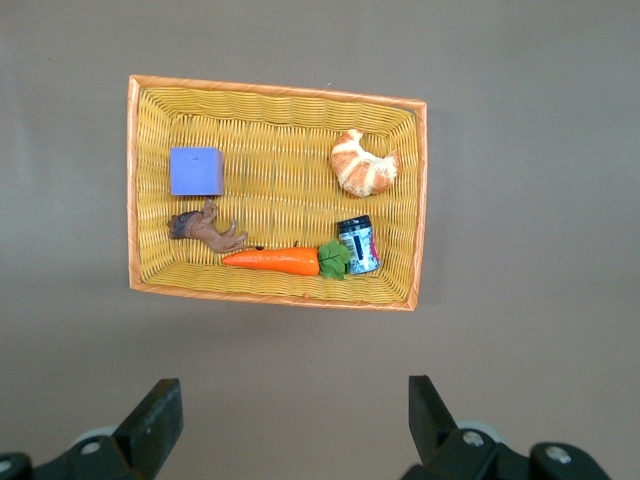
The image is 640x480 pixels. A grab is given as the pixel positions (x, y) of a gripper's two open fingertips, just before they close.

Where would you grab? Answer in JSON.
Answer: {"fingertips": [[200, 145], [202, 201]]}

